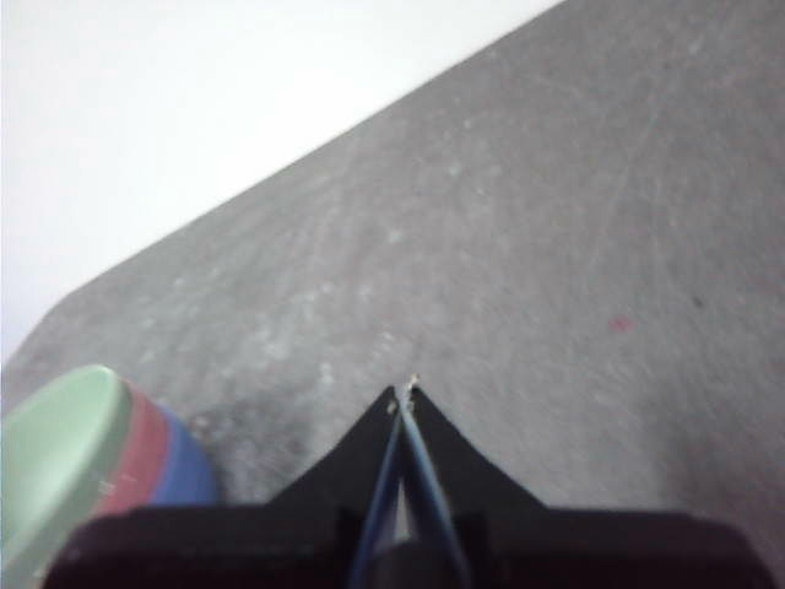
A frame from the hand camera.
1. Someone facing the camera is told to glance toward the red bowl at [129, 490]. With 12 o'clock straight ahead, should they glance nearer 9 o'clock or 3 o'clock?
[A] 9 o'clock
[B] 3 o'clock
[B] 3 o'clock
2. Imagine wiping the image blank with a sideways stroke beginning at the left border. Does the green bowl at [64, 438] vanish ahead of the centre point?
[A] no
[B] yes
[B] yes
